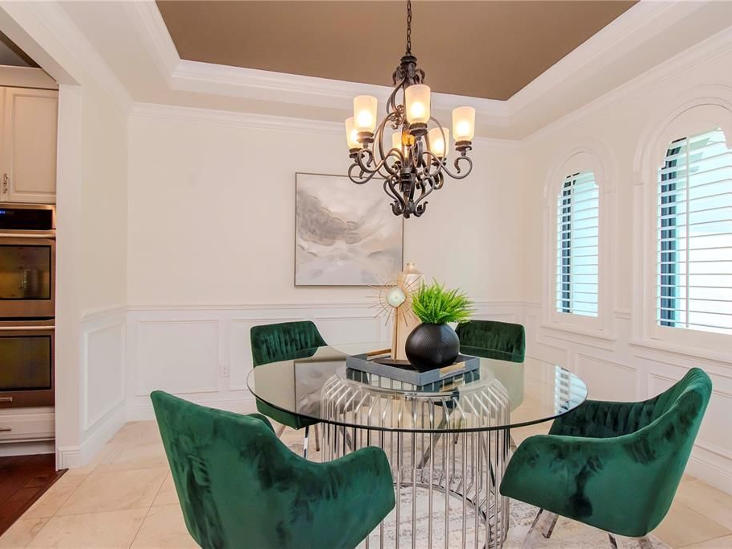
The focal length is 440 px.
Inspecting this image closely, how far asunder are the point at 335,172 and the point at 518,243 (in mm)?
2044

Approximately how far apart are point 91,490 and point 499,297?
370 centimetres

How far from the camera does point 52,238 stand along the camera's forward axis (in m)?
2.85

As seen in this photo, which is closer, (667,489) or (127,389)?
(667,489)

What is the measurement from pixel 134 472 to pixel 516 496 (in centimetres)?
233

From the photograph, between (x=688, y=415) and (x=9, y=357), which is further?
(x=9, y=357)

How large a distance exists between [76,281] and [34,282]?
1.12 ft

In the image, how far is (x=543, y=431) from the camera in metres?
3.32

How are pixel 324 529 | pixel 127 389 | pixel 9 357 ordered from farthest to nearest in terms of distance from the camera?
pixel 127 389 > pixel 9 357 > pixel 324 529

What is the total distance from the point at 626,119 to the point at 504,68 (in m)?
0.98

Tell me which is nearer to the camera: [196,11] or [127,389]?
[196,11]

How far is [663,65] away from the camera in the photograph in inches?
113

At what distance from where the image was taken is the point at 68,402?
2767 millimetres

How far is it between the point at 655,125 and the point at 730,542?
98.0 inches

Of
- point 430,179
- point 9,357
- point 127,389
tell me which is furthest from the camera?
point 127,389

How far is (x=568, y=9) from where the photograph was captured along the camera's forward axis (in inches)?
101

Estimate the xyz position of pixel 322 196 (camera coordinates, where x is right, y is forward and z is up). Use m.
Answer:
(-0.40, 4.00, 0.71)

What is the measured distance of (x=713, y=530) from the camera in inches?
84.1

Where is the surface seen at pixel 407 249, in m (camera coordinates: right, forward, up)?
(0.41, 4.25, 0.25)

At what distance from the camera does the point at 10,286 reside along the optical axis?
2.85 meters

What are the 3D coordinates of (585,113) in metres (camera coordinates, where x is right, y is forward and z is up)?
(1.82, 3.61, 1.34)

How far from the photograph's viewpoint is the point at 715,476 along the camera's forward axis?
2.59 m

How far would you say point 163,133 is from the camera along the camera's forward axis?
3726 mm
